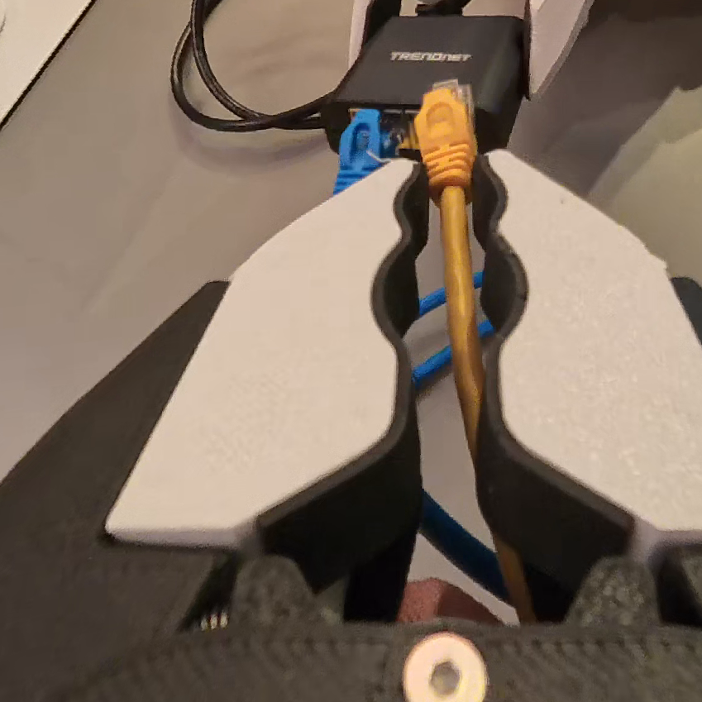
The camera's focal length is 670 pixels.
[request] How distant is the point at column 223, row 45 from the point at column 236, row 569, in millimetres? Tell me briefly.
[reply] My estimate is 356 millimetres.
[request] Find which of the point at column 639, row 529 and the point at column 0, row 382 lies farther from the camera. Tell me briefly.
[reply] The point at column 0, row 382 is more distant.
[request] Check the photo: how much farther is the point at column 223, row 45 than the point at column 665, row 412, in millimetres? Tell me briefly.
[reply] Around 290 millimetres deeper.
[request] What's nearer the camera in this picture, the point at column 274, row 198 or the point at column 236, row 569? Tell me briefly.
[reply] That would be the point at column 236, row 569.
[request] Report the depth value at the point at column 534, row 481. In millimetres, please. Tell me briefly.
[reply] About 69 millimetres.
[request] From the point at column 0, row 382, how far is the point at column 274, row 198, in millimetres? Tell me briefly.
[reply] approx 146 millimetres
